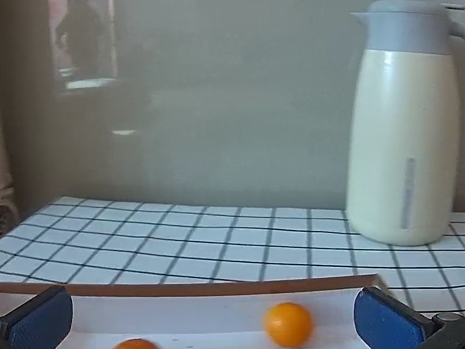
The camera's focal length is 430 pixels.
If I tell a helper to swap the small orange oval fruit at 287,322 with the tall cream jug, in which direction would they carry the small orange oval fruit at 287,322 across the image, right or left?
right
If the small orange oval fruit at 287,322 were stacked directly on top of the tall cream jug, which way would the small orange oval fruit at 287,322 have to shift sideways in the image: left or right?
right
